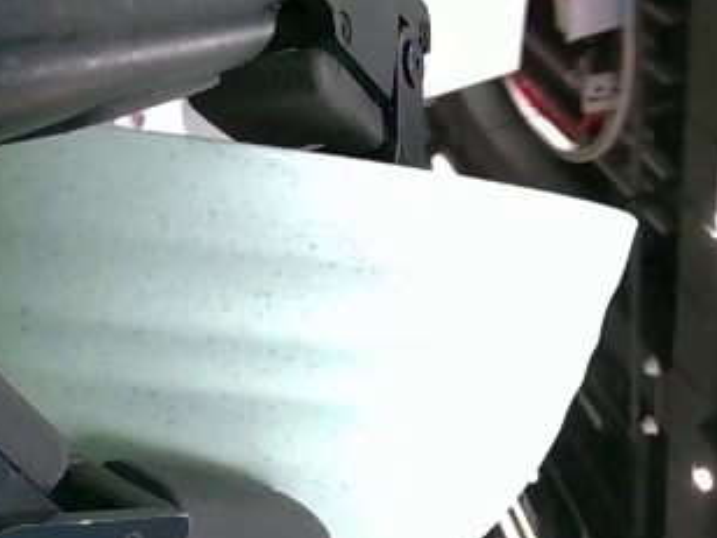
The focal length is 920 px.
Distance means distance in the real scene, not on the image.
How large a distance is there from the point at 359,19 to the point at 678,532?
228.06 inches

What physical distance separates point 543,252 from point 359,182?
0.031 metres

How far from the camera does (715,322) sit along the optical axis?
449.1 centimetres

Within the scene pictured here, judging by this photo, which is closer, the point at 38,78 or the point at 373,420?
the point at 38,78

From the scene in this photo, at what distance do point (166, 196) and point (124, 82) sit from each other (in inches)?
1.11

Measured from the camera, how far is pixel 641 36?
15.060 ft

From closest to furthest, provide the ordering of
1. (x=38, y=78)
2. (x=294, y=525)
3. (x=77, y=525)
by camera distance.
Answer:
(x=38, y=78), (x=77, y=525), (x=294, y=525)

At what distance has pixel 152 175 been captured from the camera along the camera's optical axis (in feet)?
0.345

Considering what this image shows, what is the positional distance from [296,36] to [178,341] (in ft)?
0.148

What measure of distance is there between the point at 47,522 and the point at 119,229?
35 millimetres

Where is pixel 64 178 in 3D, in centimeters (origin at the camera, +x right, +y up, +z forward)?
(-3.5, 1.1, 10.6)

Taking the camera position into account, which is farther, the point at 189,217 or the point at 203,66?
the point at 189,217

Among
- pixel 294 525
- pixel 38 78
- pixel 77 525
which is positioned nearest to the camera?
pixel 38 78

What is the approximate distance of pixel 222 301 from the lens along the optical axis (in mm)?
110

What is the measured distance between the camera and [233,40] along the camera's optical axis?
88 millimetres

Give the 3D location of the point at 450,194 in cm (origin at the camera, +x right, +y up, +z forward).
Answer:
(1.1, 0.9, 11.3)

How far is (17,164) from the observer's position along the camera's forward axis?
10.6cm

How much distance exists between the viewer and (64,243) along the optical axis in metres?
0.107

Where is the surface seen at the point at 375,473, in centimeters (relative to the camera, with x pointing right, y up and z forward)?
(0.2, -2.9, 12.7)

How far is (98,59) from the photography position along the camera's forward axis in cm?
7.5

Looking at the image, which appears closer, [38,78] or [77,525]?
[38,78]

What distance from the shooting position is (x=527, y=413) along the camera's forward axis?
0.138 meters
